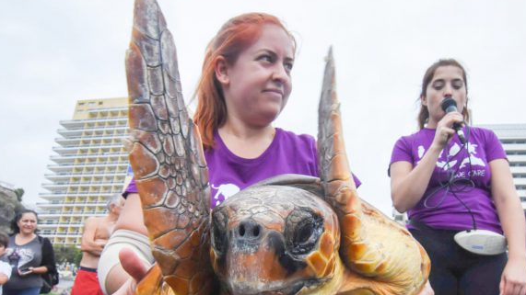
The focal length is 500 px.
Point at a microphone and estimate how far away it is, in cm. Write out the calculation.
Pixel: (450, 108)
Edge pixels: (446, 96), (464, 143)
Size in the image = sqrt((464 - 446)**2 + (143 - 96)**2) = 50 px
True size ~ 20.9 cm
Depth = focal length * true size / size in the image = 500 * 20.9 / 50 = 209.0 cm
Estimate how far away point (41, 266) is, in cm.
407.6
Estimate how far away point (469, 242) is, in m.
1.86
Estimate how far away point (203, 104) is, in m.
1.60
